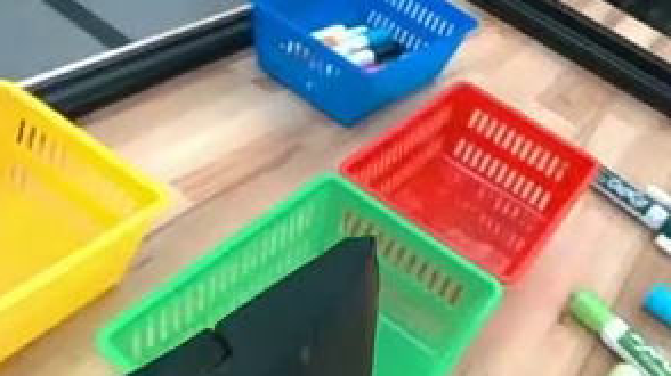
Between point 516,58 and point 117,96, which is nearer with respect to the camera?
point 117,96

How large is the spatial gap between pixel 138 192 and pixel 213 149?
0.12 meters

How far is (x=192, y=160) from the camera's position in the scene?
0.47 m

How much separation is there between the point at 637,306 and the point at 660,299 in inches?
0.64

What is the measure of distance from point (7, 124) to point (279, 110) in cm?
17.9

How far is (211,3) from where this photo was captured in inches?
90.10

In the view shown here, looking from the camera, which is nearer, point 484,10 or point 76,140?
point 76,140

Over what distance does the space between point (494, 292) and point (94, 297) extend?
0.19 m

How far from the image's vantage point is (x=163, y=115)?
493mm

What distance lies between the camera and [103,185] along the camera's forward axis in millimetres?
377

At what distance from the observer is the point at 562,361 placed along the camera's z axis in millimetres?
411

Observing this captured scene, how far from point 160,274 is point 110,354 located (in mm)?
108

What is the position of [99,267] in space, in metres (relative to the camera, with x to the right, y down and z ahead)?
(-0.100, 0.034, 0.349)

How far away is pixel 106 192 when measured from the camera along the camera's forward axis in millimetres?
378

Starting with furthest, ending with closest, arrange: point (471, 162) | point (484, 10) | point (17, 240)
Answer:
point (484, 10), point (471, 162), point (17, 240)

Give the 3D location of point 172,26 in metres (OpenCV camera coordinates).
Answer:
(-0.440, -0.451, 2.137)

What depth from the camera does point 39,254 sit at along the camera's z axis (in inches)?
15.29

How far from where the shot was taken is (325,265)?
0.312 ft

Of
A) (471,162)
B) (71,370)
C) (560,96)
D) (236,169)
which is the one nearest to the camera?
(71,370)

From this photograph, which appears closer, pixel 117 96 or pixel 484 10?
pixel 117 96

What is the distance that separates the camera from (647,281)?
478mm

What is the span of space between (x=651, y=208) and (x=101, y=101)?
1.252ft

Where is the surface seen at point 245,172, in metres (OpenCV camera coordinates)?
(-0.053, -0.010, 0.471)
